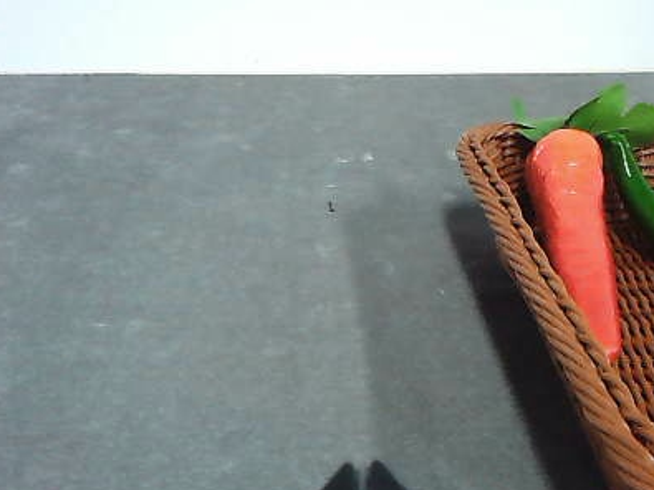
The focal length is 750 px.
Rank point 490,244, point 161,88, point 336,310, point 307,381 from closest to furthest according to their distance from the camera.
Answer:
point 307,381 < point 336,310 < point 490,244 < point 161,88

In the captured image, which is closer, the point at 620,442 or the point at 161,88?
the point at 620,442

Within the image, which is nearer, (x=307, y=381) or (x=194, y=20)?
(x=307, y=381)

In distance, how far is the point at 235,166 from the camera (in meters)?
0.542

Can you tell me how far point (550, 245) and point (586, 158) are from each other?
5.6cm

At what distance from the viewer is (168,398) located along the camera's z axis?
323 mm

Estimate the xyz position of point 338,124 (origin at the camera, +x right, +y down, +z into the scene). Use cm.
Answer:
(1.0, -9.7, 61.6)

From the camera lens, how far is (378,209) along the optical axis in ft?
1.577

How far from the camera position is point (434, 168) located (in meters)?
0.537

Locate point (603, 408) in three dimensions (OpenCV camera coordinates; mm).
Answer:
(83, 49, 219)

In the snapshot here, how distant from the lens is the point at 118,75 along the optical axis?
0.733 metres

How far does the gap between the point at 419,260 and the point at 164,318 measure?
0.143 m

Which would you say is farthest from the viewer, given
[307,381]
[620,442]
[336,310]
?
[336,310]

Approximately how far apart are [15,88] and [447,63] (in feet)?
1.302

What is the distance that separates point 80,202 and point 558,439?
0.335m

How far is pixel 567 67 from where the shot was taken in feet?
2.453

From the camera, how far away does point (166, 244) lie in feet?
1.454

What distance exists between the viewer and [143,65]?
726 millimetres

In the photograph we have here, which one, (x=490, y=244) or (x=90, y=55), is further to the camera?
(x=90, y=55)

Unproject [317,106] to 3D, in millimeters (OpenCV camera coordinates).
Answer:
(-8, -118, 654)

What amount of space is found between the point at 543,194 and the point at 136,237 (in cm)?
23.4

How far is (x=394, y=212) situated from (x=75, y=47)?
39.4 cm

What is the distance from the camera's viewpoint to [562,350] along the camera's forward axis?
0.248m
